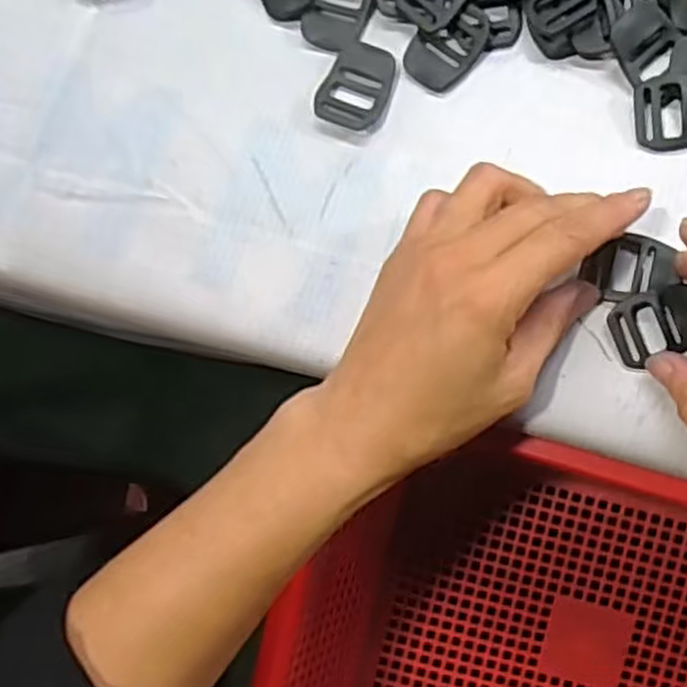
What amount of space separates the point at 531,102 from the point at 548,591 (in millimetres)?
262

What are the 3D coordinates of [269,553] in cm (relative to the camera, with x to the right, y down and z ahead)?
(-2.3, 7.4, 28.0)

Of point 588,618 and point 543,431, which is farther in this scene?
point 588,618

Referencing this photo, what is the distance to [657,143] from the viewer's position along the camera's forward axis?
312mm

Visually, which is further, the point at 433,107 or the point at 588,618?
the point at 588,618

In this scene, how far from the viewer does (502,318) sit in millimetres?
263

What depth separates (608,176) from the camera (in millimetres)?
317

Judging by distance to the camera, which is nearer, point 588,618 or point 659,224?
point 659,224

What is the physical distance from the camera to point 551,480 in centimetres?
41.8

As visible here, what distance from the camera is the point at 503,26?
1.117 ft

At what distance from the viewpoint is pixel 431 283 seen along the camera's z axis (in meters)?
0.270

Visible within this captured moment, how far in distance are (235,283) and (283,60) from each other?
0.101 m

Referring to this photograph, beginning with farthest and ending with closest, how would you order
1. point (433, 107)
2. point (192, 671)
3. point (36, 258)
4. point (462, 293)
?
1. point (36, 258)
2. point (433, 107)
3. point (192, 671)
4. point (462, 293)

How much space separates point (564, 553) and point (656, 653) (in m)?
0.078

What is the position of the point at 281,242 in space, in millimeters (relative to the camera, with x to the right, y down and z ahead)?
(-22, -42, 353)

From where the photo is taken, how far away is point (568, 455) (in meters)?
0.322

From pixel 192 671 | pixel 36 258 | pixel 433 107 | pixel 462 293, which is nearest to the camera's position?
pixel 462 293

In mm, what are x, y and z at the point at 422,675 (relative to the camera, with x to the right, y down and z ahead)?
(48, 194, 438)

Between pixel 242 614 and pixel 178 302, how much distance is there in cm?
14.1

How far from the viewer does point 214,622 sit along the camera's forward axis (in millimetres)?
283

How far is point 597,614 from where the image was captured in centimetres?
40.8

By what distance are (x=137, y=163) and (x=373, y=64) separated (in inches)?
4.47

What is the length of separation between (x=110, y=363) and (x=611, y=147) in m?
0.915
